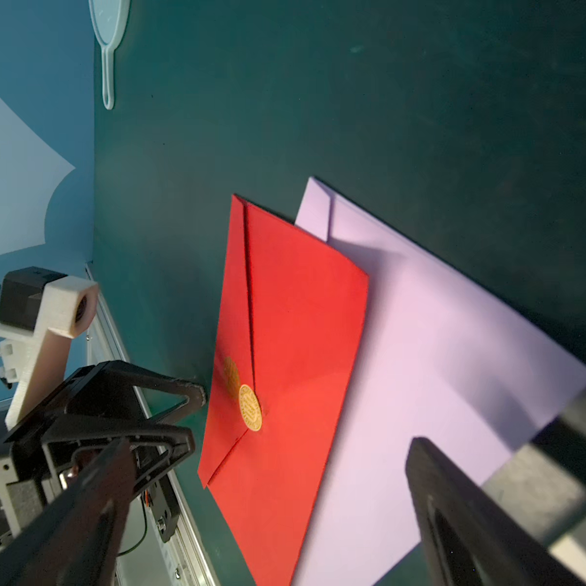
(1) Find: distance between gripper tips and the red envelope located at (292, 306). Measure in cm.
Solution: 7.9
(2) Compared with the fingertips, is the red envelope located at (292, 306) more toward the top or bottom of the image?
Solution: top
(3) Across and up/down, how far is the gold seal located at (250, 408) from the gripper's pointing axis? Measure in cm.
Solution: left 0.9 and down 7.3
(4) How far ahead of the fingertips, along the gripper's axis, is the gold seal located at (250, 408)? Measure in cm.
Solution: 8.6
